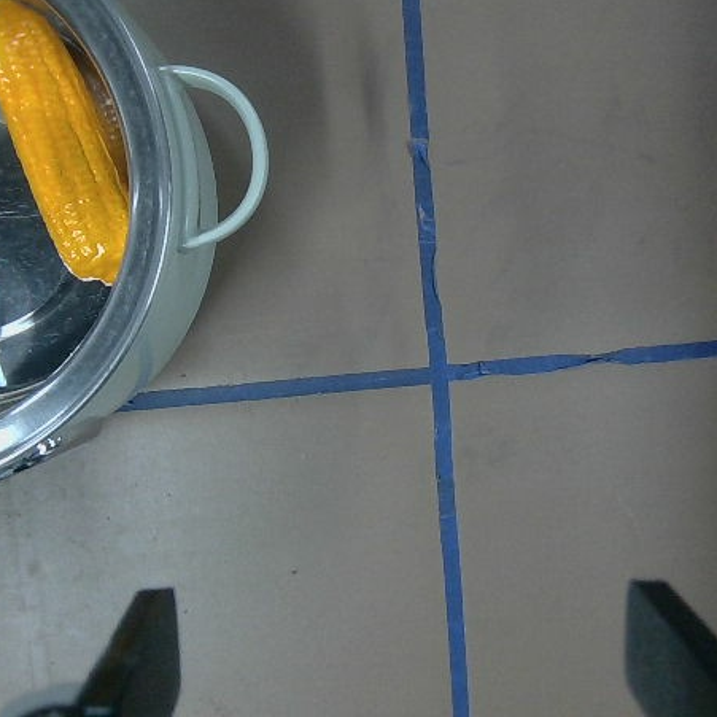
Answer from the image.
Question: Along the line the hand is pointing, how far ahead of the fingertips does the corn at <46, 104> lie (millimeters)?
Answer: Close to 169 millimeters.

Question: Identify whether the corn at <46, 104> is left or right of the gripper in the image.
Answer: Looks like left.

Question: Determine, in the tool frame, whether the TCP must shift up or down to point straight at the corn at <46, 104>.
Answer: Move up.

